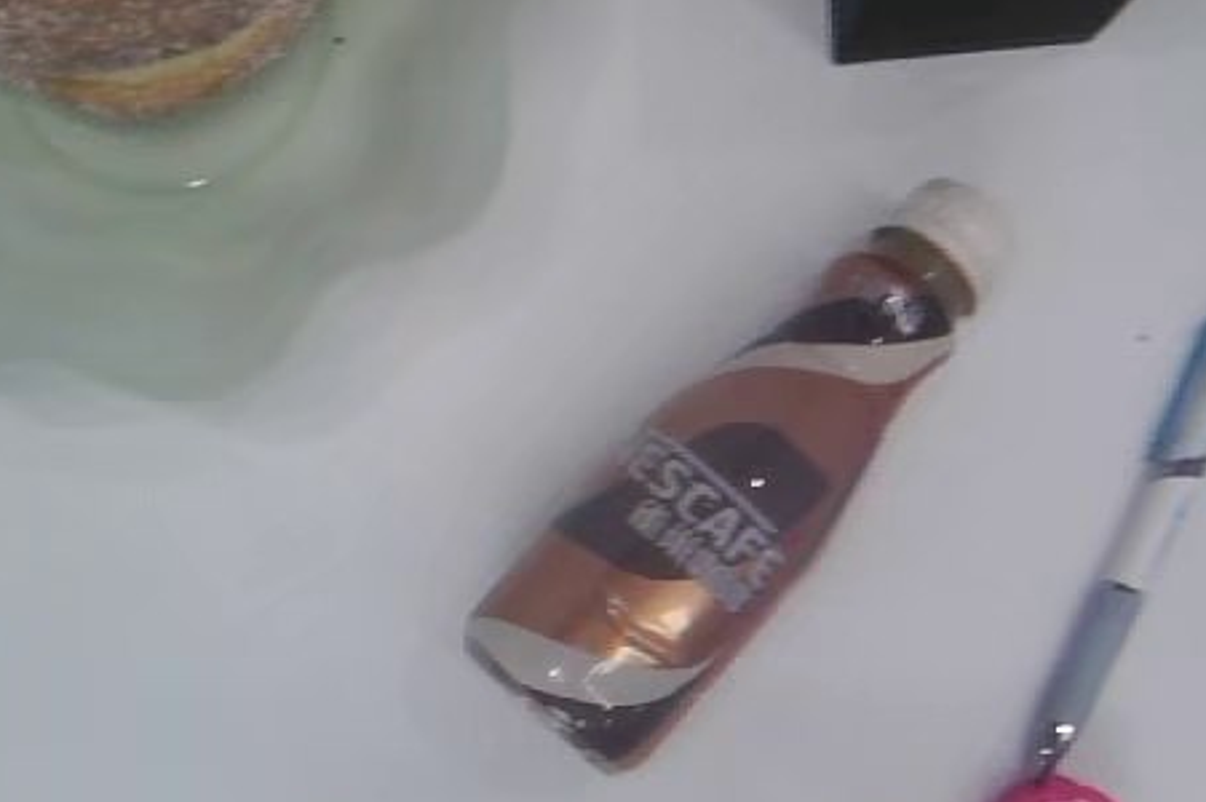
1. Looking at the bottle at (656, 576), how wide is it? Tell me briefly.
The real width of the bottle at (656, 576) is roughly 4.7 cm.
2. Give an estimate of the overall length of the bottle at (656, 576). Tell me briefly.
The longest visible dimension of the bottle at (656, 576) is 17.4 cm.
